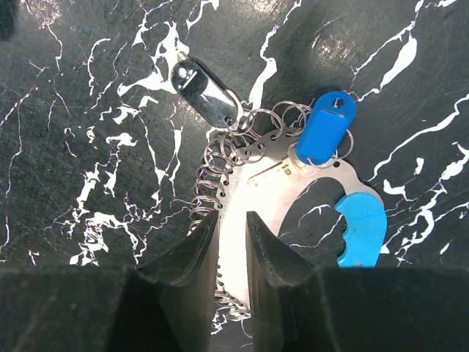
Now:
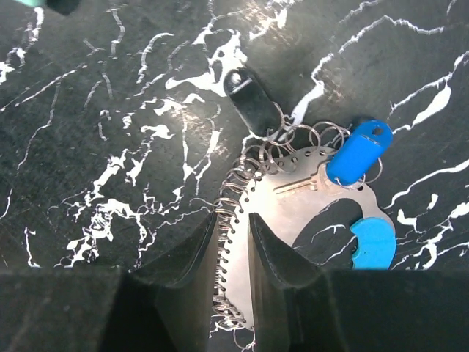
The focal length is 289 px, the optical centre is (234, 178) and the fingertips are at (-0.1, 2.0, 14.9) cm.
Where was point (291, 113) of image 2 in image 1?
[248, 98]
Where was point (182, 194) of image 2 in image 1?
[160, 198]
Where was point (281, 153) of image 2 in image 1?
[246, 141]
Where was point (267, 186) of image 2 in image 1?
[240, 177]
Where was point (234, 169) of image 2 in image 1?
[203, 166]
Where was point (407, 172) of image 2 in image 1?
[385, 139]
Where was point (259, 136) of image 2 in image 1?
[220, 128]
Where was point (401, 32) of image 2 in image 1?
out of view
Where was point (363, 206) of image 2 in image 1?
[343, 182]
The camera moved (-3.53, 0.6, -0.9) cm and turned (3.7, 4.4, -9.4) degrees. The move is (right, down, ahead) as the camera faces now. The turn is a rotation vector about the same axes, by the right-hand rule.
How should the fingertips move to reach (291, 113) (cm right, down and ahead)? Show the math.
Same point in image 1: (248, 98)
Lens distortion: small
With the camera's turn undone = (248, 98) rotated by (-3.7, -4.4, 9.4) degrees = (237, 119)
Shift in x = 237 - 291 = -54 px
Pixels from centre = 237 - 234 = 3 px
Depth = (focal length * move right - pixels from centre * move ahead) / shift = (289 * (-3.53) - 3 * (-0.9)) / (-54) = (-1020.17 - (-2.7)) / (-54) = -1017.47 / (-54) = 18.8 cm
Right of the camera = (x - centre x) * depth / focal length = (291 - 234) * 18.8 / 289 = 3.7 cm
Down from the camera = (y - centre y) * depth / focal length = (113 - 178) * 18.8 / 289 = -4.2 cm
Offset = (right, down, depth) - fingertips = (3.7, -4.2, 18.8) - (-0.1, 2.0, 14.9) = (3.8, -6.2, 3.9) cm
If I closed now, would that point be between the fingertips? no
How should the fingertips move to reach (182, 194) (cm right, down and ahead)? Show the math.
Same point in image 1: (160, 198)
Lens distortion: small
With the camera's turn undone = (160, 198) rotated by (-3.7, -4.4, 9.4) degrees = (132, 203)
Shift in x = 132 - 182 = -50 px
Pixels from centre = 132 - 234 = -102 px
Depth = (focal length * move right - pixels from centre * move ahead) / shift = (289 * (-3.53) - (-102) * (-0.9)) / (-50) = (-1020.17 - 91.8) / (-50) = -1111.97 / (-50) = 22.2 cm
Right of the camera = (x - centre x) * depth / focal length = (182 - 234) * 22.2 / 289 = -4.0 cm
Down from the camera = (y - centre y) * depth / focal length = (194 - 178) * 22.2 / 289 = 1.2 cm
Offset = (right, down, depth) - fingertips = (-4.0, 1.2, 22.2) - (-0.1, 2.0, 14.9) = (-3.9, -0.8, 7.3) cm
If I closed now, would that point be between the fingertips? no
